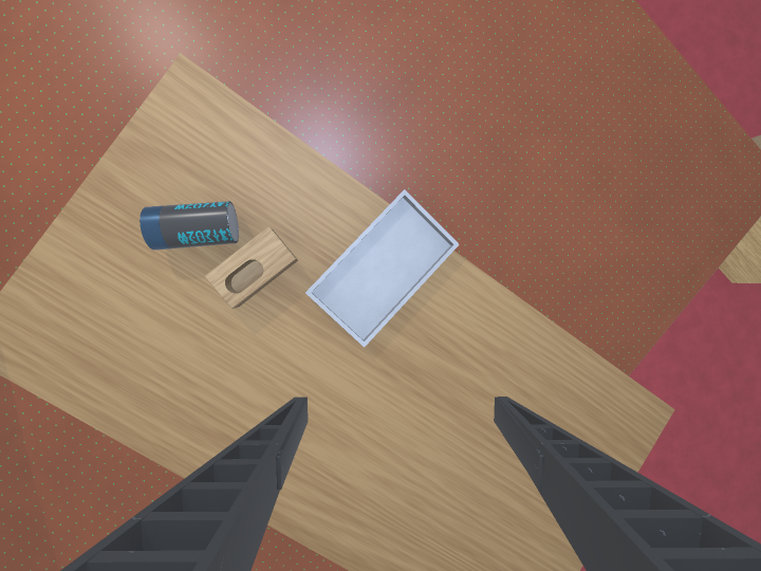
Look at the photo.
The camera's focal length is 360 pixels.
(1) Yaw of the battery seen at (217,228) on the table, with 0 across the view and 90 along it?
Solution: approx. 6 deg
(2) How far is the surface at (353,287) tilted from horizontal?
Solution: approx. 0 deg
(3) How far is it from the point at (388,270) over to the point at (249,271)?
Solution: approx. 11.6 centimeters
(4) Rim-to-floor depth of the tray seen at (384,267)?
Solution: approx. 0.9 centimeters
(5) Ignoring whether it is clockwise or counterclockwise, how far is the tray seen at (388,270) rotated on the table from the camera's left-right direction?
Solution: approx. 47 deg
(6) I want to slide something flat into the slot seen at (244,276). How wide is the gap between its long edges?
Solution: approx. 1.6 centimeters
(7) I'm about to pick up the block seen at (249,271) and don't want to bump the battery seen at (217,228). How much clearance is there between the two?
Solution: approx. 0.7 centimeters
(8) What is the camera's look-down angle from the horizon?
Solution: approx. 82 deg
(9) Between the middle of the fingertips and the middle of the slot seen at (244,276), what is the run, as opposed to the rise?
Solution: approx. 11.1 centimeters
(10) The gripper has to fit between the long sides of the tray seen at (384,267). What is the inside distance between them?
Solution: approx. 6.1 centimeters
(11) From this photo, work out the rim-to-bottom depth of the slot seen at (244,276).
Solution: approx. 1.8 centimeters
